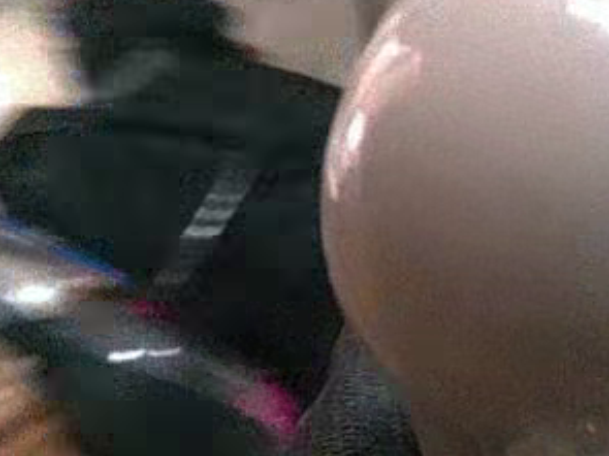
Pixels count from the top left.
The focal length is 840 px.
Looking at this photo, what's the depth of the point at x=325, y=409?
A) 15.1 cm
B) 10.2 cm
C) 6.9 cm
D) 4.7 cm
C
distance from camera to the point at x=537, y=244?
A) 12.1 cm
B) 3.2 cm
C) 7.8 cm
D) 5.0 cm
D
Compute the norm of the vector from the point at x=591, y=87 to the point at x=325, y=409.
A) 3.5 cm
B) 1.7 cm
A
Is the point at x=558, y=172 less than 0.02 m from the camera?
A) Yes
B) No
B
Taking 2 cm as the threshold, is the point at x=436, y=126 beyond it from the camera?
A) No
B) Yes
B
